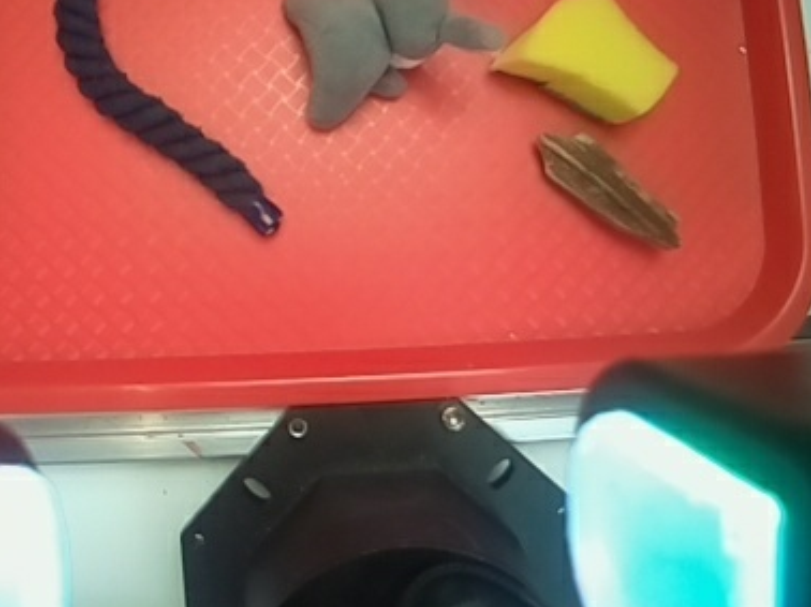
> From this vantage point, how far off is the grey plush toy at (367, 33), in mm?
261 mm or so.
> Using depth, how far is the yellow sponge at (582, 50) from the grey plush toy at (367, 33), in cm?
Around 8.3 cm, point to point.
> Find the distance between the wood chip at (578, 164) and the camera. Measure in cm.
Somewhere near 28.0 cm.
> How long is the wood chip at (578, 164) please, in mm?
Roughly 70 mm at its longest.
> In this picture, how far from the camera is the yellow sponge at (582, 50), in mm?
The camera is 268 mm from the yellow sponge at (582, 50).
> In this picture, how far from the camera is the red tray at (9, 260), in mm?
It's roughly 285 mm from the lens.
